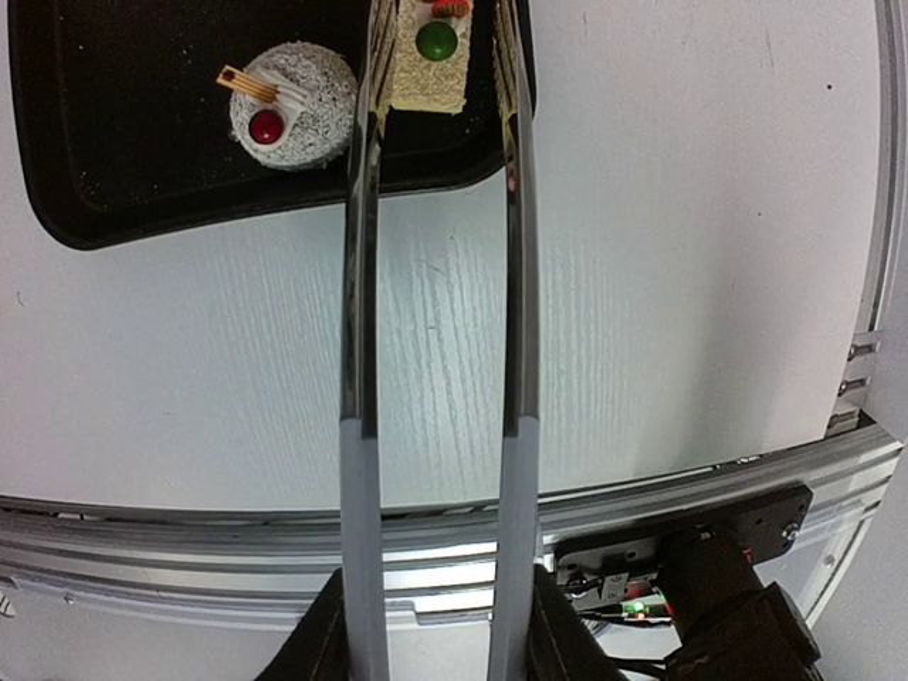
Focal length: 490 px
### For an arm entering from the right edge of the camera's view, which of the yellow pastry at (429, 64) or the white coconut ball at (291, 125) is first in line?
The yellow pastry

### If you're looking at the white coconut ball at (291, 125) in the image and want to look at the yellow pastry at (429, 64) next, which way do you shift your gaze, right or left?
Right

